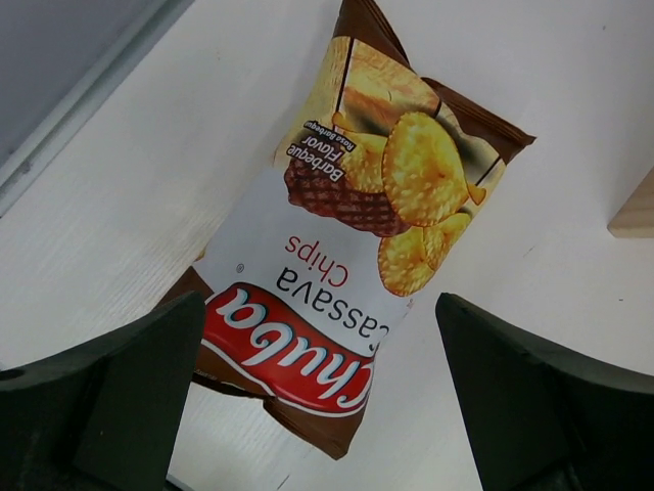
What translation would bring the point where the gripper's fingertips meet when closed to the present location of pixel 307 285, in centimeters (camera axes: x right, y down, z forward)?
(-1.1, 0.2, 8.3)

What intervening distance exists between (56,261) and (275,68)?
0.703 ft

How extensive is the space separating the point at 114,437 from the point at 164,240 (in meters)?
0.23

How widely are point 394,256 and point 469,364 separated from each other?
13.1 centimetres

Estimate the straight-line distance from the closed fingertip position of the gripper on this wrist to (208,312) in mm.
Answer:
106

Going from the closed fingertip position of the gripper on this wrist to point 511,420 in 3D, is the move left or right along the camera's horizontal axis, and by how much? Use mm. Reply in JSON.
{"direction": "right", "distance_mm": 44}

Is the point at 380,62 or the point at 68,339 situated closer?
the point at 380,62

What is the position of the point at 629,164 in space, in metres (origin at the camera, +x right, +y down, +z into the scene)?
(0.273, -0.077, 0.356)

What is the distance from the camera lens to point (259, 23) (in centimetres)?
30.1

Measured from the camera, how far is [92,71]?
0.957ft

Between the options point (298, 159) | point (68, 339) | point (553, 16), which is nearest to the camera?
point (298, 159)

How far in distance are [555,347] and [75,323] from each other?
1.008ft

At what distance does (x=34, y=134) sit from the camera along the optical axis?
0.28 metres

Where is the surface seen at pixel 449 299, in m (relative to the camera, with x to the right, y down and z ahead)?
(0.042, 0.017, 0.139)

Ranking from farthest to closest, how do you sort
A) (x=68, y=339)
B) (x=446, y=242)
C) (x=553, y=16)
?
(x=553, y=16) → (x=68, y=339) → (x=446, y=242)

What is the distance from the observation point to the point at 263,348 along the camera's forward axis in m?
0.23

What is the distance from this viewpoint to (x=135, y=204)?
0.952 ft

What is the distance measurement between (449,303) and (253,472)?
0.820 feet

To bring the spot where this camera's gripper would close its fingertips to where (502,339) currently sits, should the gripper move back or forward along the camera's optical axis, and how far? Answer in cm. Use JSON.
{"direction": "back", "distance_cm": 5.3}

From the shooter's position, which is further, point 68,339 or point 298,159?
point 68,339

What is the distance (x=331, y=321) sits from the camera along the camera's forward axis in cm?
23.8

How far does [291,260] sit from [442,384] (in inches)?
7.38

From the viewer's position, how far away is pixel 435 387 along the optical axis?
1.082 ft

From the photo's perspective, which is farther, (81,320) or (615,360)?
(615,360)

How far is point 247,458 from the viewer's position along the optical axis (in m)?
0.31

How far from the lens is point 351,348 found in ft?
0.81

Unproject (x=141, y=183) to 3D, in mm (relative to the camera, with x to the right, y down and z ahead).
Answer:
(-137, -48, 291)
